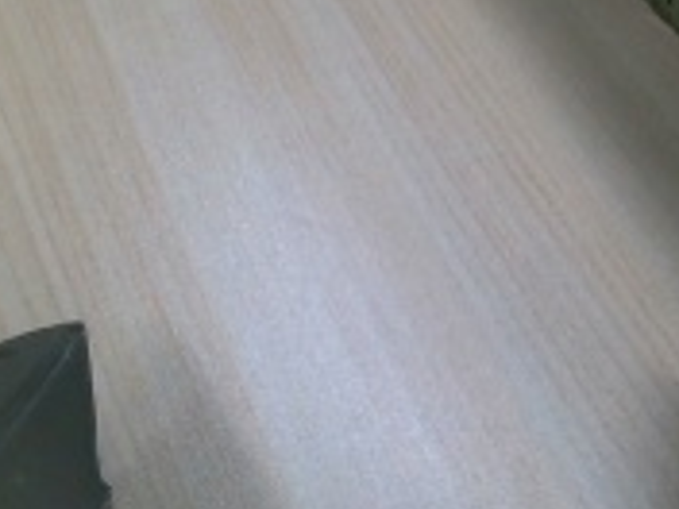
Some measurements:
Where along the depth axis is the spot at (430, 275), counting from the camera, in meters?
Around 0.117 meters.

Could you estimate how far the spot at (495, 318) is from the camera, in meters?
0.113 meters or so.

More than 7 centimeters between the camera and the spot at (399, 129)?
yes

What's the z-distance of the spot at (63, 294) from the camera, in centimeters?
It's about 11.6 centimeters away.

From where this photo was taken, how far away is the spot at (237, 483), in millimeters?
Maybe 100 millimeters.

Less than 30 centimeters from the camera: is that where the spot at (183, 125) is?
yes

